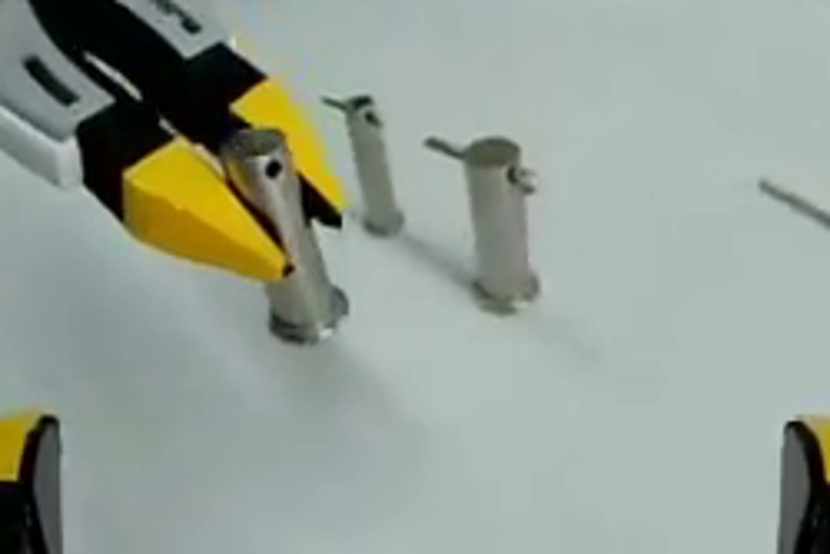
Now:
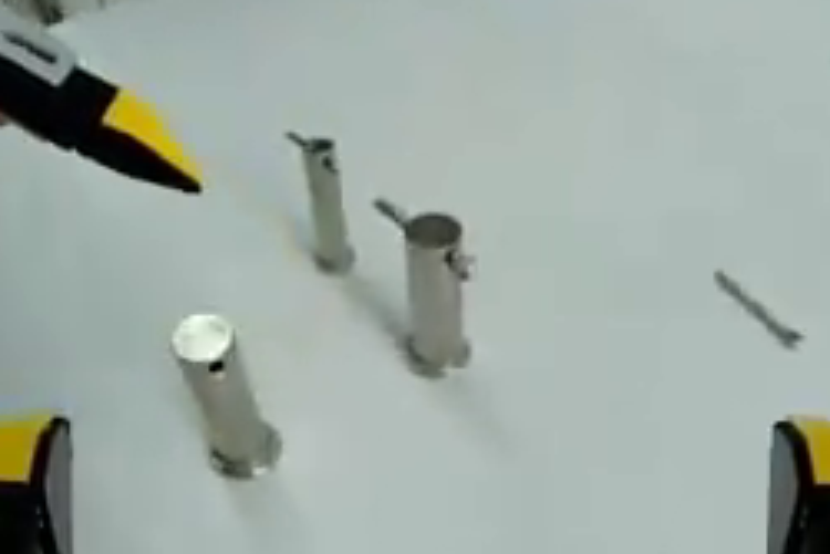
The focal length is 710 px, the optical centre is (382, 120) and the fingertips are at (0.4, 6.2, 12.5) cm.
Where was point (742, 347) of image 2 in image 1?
[796, 242]
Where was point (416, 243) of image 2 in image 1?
[475, 168]
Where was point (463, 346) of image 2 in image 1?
[530, 279]
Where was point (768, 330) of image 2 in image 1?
[819, 223]
